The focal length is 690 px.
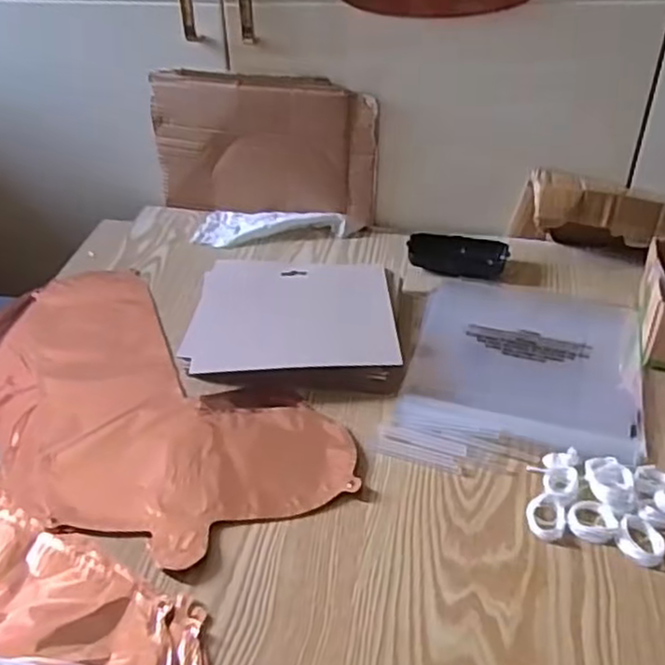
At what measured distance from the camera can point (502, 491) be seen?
0.557m

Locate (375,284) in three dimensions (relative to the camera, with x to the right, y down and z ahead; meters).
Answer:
(0.044, -0.051, 0.724)

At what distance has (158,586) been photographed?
1.599 feet

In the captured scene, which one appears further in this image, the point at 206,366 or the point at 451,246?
the point at 451,246

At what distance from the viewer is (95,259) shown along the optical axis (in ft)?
2.743

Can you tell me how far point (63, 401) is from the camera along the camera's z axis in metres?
0.645

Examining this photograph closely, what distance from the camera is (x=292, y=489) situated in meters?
0.557

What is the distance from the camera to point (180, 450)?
1.930 feet

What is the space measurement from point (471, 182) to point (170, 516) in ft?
1.766

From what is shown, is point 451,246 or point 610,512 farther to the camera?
point 451,246

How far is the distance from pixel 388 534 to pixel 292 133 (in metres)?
0.509

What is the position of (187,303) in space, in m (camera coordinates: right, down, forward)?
(-0.163, -0.032, 0.768)

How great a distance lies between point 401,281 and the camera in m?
0.763

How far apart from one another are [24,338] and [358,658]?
48.6cm

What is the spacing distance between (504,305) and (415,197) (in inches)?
8.00

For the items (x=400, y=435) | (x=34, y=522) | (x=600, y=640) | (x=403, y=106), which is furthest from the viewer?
(x=403, y=106)

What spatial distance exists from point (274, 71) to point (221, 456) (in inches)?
18.04

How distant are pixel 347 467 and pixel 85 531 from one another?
0.211 m

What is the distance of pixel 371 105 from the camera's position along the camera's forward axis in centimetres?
80.0

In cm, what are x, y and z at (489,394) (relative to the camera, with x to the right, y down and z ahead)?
(14.4, 5.8, 64.8)

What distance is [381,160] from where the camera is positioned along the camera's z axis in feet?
2.783

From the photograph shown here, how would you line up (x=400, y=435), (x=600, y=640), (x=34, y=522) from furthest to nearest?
(x=400, y=435)
(x=34, y=522)
(x=600, y=640)

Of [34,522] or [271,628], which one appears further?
[34,522]
